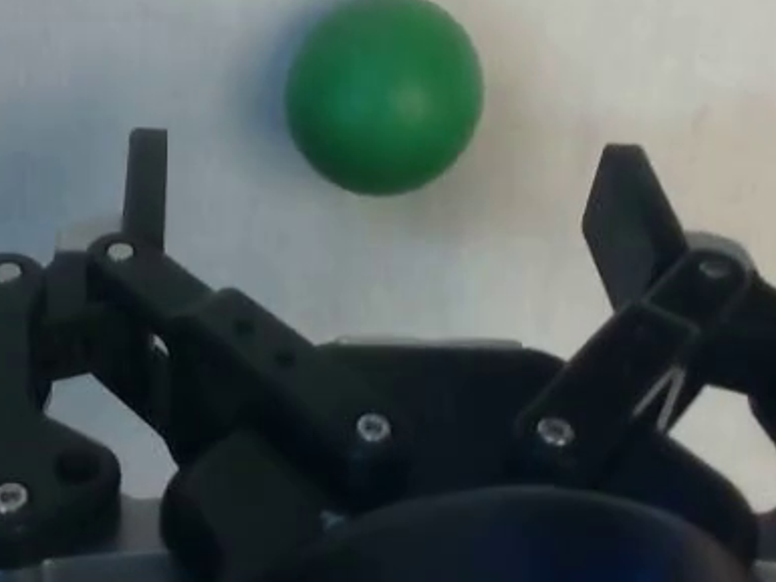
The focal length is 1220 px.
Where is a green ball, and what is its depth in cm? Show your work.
Position in the image: (385, 89)
Edges: (339, 183), (429, 3)
Span in the image = sqrt((429 - 339)^2 + (183 - 3)^2) = 201 px
Physical span ≈ 4.2 cm
Distance = focal length * physical span / span in the image = 1220 * 4.2 / 201 = 25.5 cm
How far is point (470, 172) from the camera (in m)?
0.31
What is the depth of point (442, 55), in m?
0.26
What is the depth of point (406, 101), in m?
0.26
